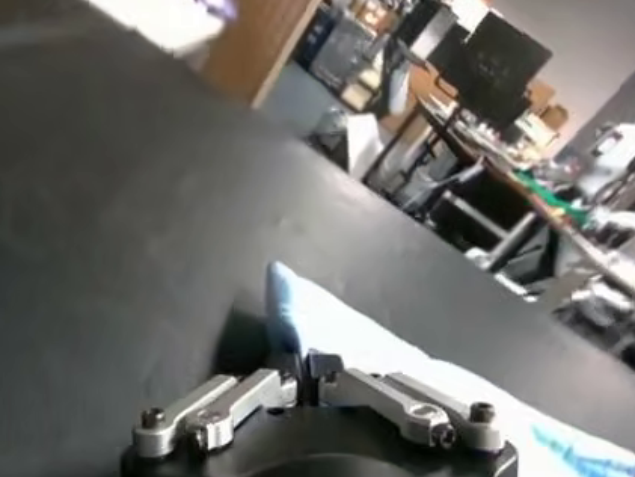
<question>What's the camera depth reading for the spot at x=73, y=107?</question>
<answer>321 millimeters</answer>
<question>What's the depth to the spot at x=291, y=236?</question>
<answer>377 millimeters</answer>
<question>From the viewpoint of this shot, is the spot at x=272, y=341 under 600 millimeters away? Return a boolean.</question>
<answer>true</answer>
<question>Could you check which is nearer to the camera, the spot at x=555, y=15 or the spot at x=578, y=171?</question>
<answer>the spot at x=578, y=171</answer>
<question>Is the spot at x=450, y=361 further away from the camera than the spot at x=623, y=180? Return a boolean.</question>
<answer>false</answer>
